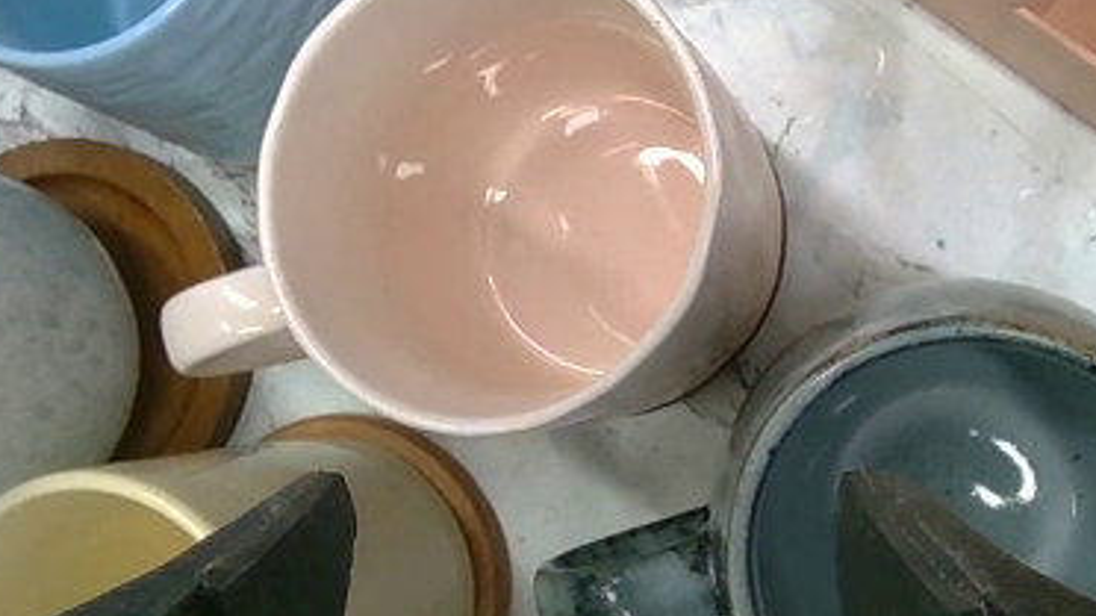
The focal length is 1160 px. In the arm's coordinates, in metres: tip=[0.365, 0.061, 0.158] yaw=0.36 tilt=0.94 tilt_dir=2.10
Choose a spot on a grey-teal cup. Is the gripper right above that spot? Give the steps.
Grey-teal cup: at (982, 390)
Where the gripper would land: (738, 444)
Gap right in the image ≈ 0.057 m
Gap up in the image ≈ 0.013 m
Image right, in the arm's axes = (cos(yaw), sin(yaw)) = (cos(0.36), sin(0.36)) = (0.936, 0.352)
Image up, in the arm's axes = (-sin(yaw), cos(yaw)) = (-0.352, 0.936)
Move = gap right * image right + gap up * image up = 0.057 * (0.936, 0.352) + 0.013 * (-0.352, 0.936) = (0.049, 0.032) m
New position = tip + move = (0.365, 0.061) + (0.049, 0.032) = (0.414, 0.093) m
Distance to move = sqrt(0.049^2 + 0.032^2) = 0.059 m
Lined up (within 0.02 m)? 0.059 >= 0.02, so no
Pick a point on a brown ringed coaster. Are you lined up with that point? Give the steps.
Brown ringed coaster: at (157, 228)
Where the gripper would land: (738, 444)
Gap right in the image ≈ -0.157 m
Gap up in the image ≈ 0.059 m
Image right, in the arm's axes = (cos(yaw), sin(yaw)) = (cos(0.36), sin(0.36)) = (0.936, 0.352)
Image up, in the arm's axes = (-sin(yaw), cos(yaw)) = (-0.352, 0.936)
Move = gap right * image right + gap up * image up = -0.157 * (0.936, 0.352) + 0.059 * (-0.352, 0.936) = (-0.168, 0.000) m
New position = tip + move = (0.365, 0.061) + (-0.168, 0.000) = (0.197, 0.061) m
Distance to move = sqrt((-0.168)^2 + 0.000^2) = 0.168 m
Lined up (within 0.02 m)? 0.168 >= 0.02, so no
